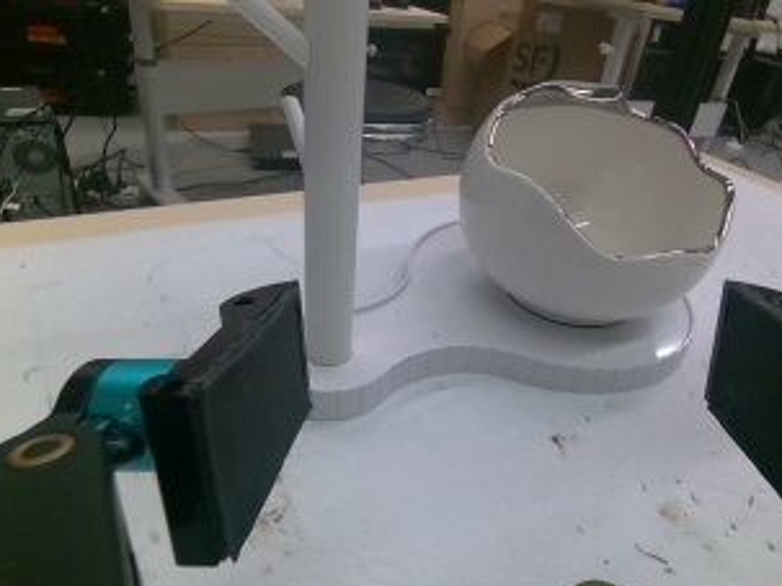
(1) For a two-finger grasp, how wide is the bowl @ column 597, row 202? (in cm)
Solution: Approximately 12.4 cm
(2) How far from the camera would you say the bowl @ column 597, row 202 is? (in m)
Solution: Approximately 0.340 m
